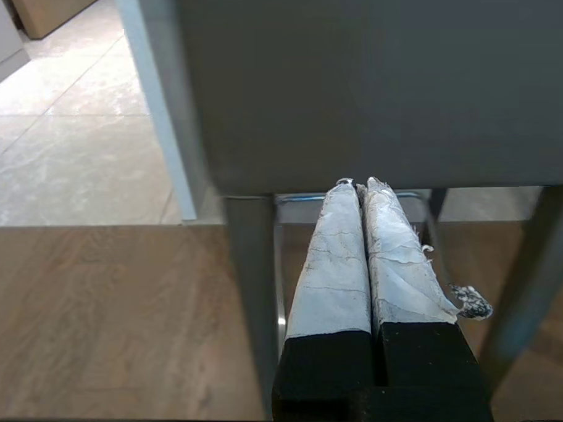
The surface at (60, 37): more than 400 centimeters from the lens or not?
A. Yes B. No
B
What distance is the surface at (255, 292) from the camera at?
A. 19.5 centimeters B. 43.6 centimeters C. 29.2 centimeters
B
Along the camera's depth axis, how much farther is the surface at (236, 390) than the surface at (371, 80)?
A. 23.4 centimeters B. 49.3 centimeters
B
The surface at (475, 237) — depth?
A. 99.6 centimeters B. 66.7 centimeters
A
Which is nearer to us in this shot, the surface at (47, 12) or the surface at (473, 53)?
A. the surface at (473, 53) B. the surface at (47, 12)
A
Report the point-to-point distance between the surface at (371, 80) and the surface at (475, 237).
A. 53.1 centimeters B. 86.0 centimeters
B
